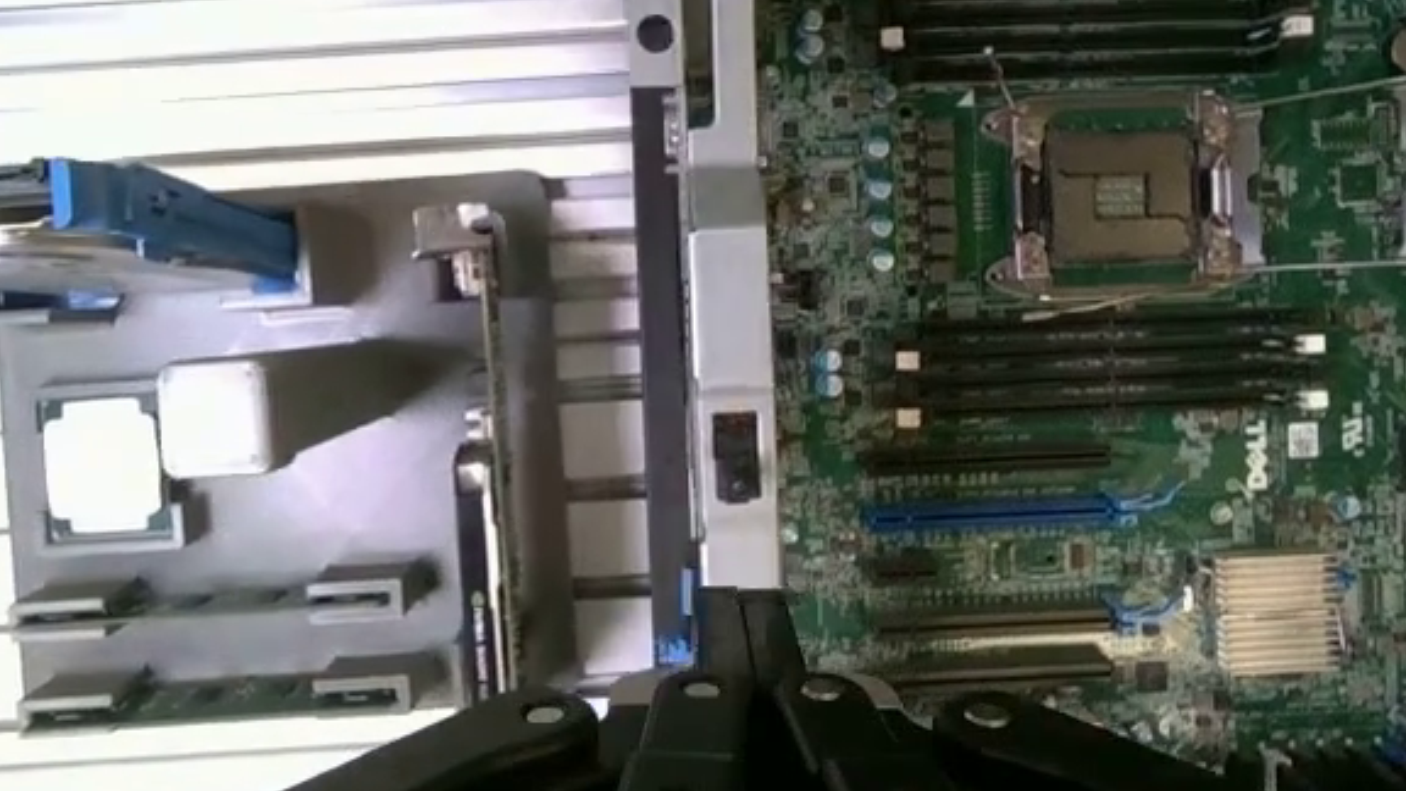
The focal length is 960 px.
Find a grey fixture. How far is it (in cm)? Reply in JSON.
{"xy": [377, 360], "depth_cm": 35.6}
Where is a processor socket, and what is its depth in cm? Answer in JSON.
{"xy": [1121, 189], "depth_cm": 35.5}
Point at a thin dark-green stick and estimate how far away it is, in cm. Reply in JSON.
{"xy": [201, 699], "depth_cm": 36.5}
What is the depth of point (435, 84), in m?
0.378
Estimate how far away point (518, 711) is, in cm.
10.1
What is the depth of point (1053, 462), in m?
0.353
